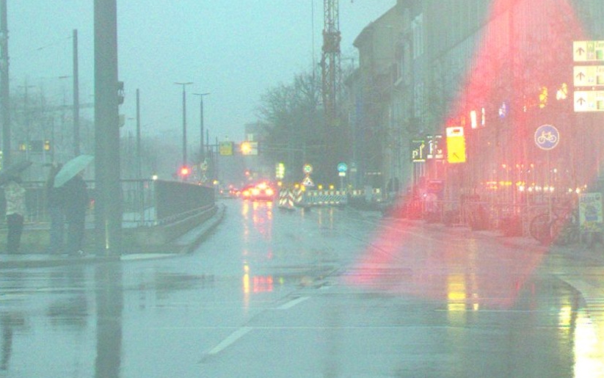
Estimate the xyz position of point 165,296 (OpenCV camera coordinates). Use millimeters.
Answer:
(-2866, 2257, 52931)

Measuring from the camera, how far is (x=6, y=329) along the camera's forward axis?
130 feet

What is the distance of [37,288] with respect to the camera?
130 feet

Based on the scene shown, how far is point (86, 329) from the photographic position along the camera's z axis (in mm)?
44542

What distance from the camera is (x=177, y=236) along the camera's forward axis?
5275 centimetres

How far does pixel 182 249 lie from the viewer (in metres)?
50.0

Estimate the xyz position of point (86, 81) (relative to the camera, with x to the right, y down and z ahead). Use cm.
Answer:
(-340, -168, 3989)

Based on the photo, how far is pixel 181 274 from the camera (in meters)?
53.1

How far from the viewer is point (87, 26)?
4021 cm

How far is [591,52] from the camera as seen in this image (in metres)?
61.9

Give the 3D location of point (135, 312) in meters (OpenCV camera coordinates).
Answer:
(-3.03, 2.23, 45.84)

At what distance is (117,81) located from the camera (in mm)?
45698
